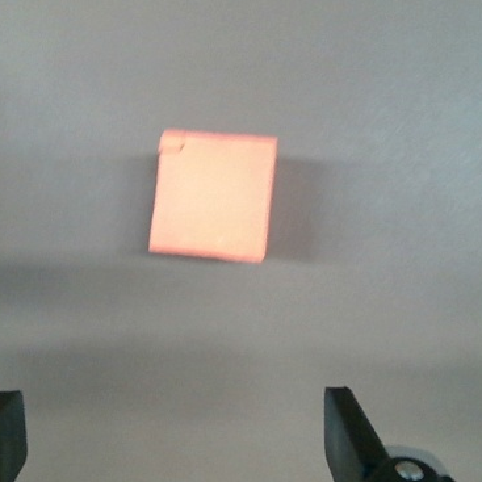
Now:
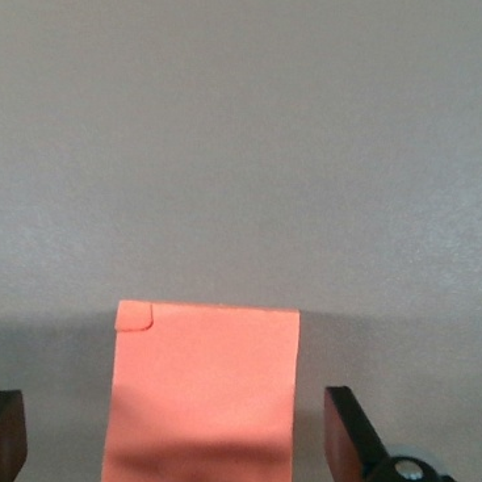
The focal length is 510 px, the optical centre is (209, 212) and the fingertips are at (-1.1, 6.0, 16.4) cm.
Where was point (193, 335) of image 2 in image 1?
[209, 155]
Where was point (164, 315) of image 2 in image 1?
[192, 140]
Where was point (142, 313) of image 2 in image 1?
[178, 138]
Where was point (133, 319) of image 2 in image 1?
[171, 143]
